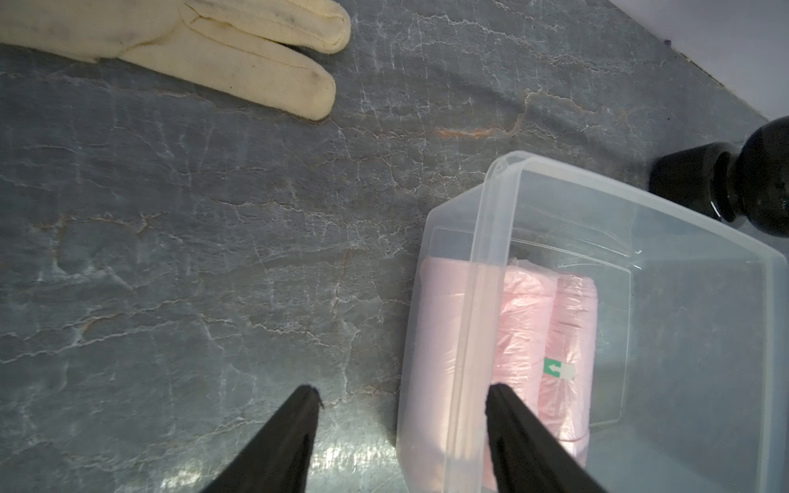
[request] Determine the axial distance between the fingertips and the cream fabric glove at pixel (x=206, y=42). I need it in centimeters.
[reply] 11.7 centimeters
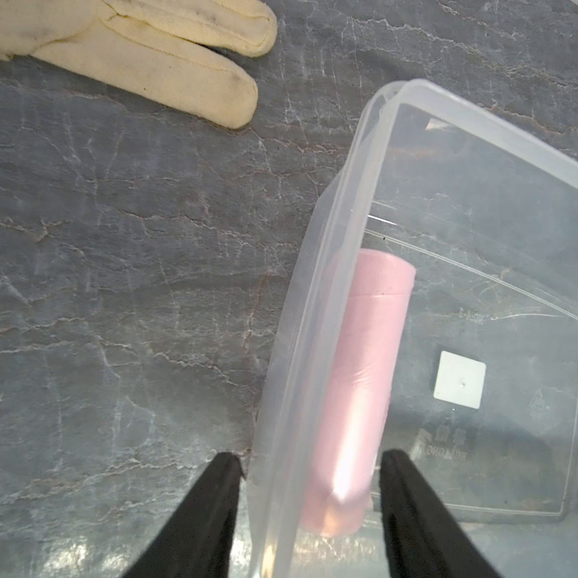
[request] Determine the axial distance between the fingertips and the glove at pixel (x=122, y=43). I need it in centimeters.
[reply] 13.4 centimeters
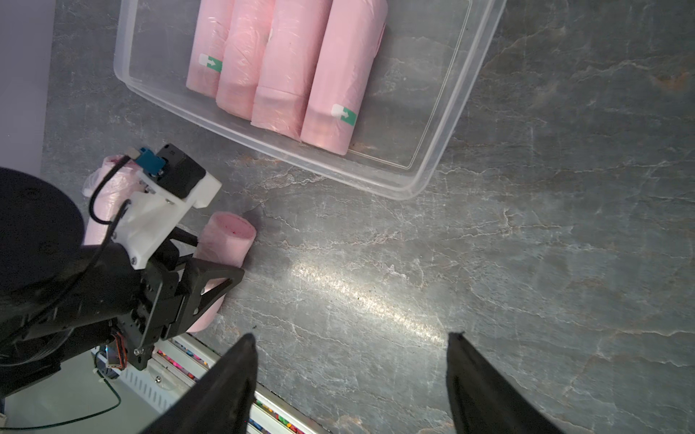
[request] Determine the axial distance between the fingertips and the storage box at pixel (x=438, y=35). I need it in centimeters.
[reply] 20.0 centimeters
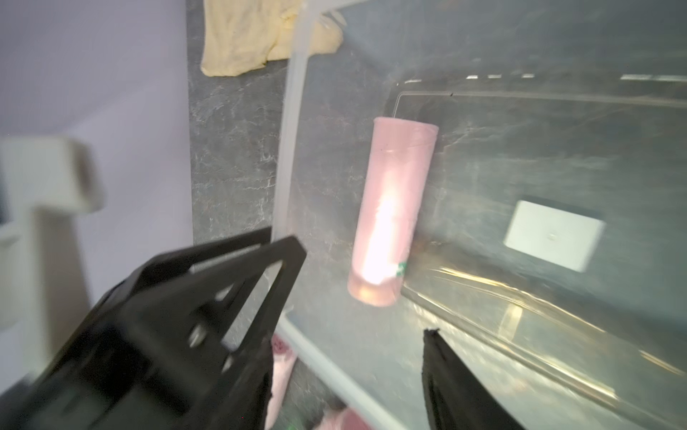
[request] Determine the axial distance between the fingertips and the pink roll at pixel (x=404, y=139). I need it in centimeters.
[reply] 8.5 centimeters
